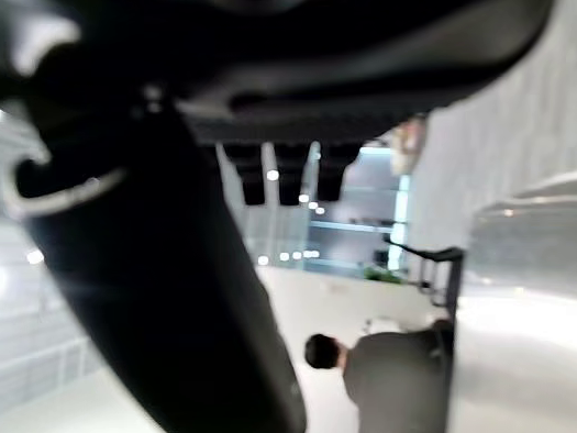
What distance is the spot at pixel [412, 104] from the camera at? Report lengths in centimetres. 6.1 cm
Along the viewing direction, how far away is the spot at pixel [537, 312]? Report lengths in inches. 9.4 in
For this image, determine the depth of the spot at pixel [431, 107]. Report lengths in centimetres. 6.2 cm
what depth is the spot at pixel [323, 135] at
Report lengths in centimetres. 7.4 cm
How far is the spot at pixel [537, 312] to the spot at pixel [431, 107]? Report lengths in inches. 9.8 in
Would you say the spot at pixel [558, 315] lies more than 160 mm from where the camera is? yes
